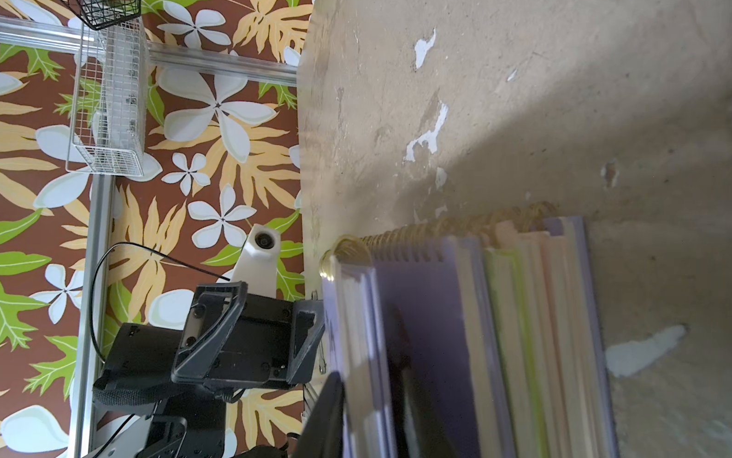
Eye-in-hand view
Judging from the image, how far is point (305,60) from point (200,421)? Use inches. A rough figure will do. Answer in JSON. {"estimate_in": 25}
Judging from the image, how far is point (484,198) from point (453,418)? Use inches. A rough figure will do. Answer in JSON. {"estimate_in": 5}
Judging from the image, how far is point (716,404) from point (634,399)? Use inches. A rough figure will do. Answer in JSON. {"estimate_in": 1}
